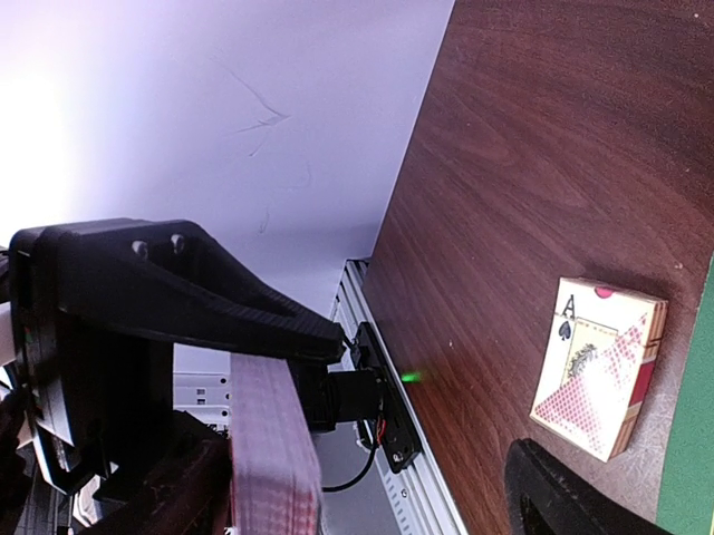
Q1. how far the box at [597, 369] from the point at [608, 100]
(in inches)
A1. 6.3

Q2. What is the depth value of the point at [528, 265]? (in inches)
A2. 10.0

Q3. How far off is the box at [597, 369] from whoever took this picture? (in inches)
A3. 6.8

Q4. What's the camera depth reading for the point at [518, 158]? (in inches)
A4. 10.4

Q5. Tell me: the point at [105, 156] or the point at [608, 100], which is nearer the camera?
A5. point at [608, 100]

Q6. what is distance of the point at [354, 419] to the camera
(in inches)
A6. 16.5

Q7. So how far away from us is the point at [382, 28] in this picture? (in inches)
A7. 14.6

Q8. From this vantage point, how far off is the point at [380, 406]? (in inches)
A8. 16.7

